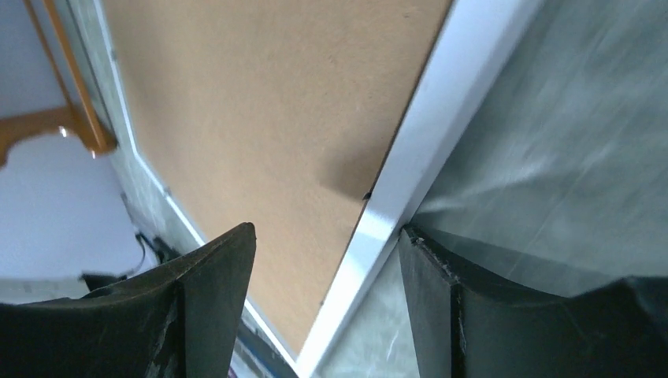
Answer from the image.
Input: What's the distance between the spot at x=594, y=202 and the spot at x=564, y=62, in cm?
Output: It's about 3.9 centimeters.
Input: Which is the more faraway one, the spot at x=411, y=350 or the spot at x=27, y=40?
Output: I think the spot at x=27, y=40.
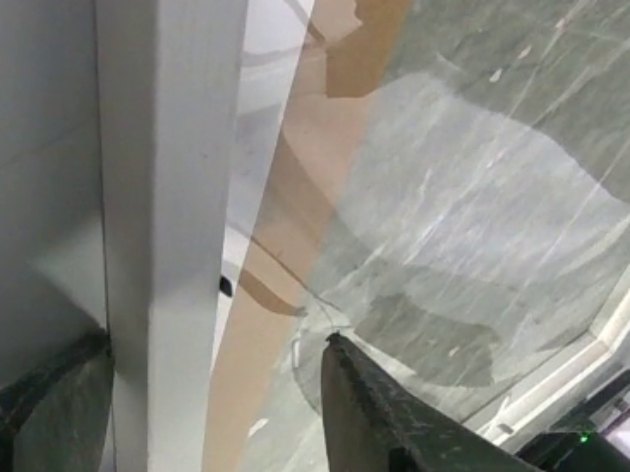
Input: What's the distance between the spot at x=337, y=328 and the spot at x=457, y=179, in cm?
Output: It's about 5.6 centimeters.
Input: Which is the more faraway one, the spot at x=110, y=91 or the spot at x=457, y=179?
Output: I think the spot at x=457, y=179.
